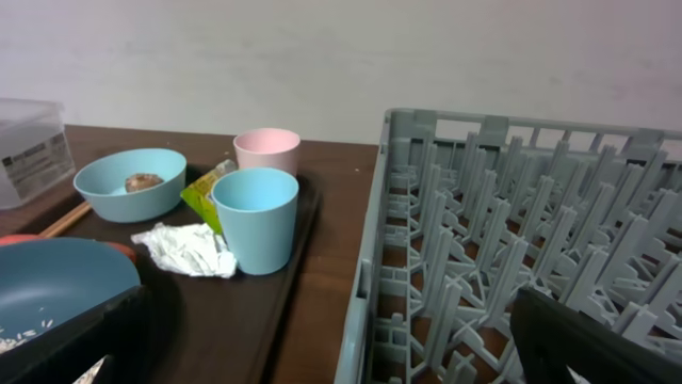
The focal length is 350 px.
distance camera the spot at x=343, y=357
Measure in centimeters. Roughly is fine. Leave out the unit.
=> 16
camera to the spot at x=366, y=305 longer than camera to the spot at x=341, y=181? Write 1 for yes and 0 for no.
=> 0
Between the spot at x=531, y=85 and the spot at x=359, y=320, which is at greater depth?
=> spot at x=531, y=85
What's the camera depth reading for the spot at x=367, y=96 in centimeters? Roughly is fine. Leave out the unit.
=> 58
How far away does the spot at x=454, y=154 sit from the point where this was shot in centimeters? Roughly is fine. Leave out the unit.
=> 49
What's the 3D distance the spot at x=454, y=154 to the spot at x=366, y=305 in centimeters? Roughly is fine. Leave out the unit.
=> 36
